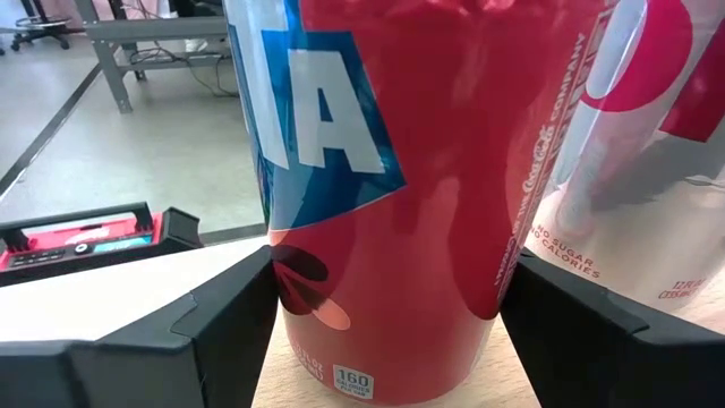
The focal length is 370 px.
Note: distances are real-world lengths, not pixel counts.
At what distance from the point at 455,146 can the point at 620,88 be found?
68mm

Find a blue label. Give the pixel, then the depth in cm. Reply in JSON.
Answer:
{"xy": [385, 169], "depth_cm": 5.7}

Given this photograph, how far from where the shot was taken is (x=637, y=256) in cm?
10.9

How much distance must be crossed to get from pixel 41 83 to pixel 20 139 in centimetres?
97.6

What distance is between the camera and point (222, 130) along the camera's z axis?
2287mm

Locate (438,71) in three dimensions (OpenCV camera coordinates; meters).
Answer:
(0.010, -0.017, 0.047)

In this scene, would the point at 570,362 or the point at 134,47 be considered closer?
the point at 570,362

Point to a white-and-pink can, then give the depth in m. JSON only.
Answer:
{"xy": [646, 147], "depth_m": 0.092}

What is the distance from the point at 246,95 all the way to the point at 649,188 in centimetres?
10.3

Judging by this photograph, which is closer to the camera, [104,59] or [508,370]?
[508,370]

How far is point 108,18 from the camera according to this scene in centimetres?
249.1

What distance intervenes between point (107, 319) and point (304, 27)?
0.125 meters

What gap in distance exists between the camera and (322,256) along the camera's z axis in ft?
0.234

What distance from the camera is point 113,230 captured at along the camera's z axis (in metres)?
1.000

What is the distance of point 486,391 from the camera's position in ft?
0.358

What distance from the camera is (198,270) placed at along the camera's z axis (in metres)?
0.142

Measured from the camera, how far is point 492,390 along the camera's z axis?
0.109 m

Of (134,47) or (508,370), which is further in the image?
(134,47)

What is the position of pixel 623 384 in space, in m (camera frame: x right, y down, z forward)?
(0.047, 0.032, 0.065)

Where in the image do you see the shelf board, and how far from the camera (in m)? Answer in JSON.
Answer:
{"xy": [136, 289], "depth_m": 0.133}
